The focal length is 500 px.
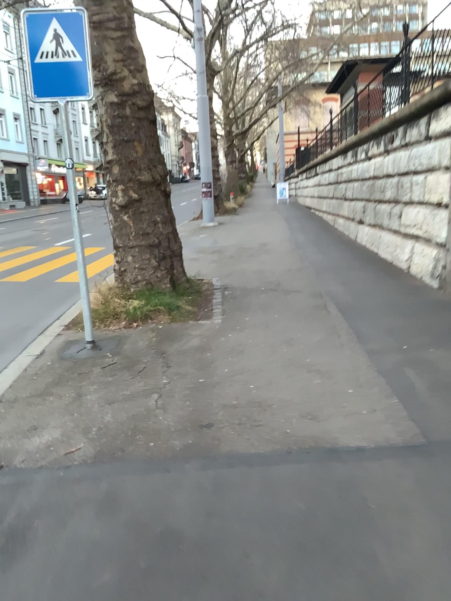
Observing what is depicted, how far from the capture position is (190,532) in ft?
7.10

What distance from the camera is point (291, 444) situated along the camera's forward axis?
111 inches

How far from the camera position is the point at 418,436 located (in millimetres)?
2771

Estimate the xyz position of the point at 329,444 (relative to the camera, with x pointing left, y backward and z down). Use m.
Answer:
(-0.58, -2.79, 0.84)

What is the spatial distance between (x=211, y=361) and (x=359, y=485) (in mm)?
2027

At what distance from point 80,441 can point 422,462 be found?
77.4 inches

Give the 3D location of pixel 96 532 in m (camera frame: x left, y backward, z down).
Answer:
(0.57, -2.21, 1.06)

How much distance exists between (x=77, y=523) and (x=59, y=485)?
39cm

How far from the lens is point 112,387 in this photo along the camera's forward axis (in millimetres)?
3832

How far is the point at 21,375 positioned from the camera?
13.9 ft

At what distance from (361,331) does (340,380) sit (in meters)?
1.10

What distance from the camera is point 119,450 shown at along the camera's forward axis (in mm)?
2928

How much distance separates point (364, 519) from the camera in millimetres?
2156

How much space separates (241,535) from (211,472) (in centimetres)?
53

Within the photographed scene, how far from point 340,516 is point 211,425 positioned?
114 centimetres

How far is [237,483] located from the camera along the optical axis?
2.50m

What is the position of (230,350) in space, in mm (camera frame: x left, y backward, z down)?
(-51, -4477, 500)

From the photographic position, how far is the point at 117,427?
3.20m
